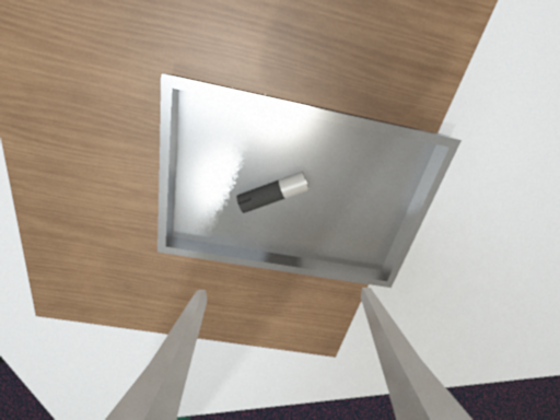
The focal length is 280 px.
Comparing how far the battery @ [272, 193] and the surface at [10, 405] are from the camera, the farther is the surface at [10, 405].
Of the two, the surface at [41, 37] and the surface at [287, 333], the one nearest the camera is the surface at [41, 37].
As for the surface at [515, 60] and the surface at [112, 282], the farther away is the surface at [112, 282].
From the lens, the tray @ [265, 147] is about 19.3 centimeters away.
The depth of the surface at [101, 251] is 23.0 centimeters.
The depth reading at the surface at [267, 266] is 21.8 centimeters.
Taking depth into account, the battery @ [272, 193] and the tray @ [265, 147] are 3.2 centimeters apart.
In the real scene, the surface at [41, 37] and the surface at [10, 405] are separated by 241.3 centimeters, point to point.
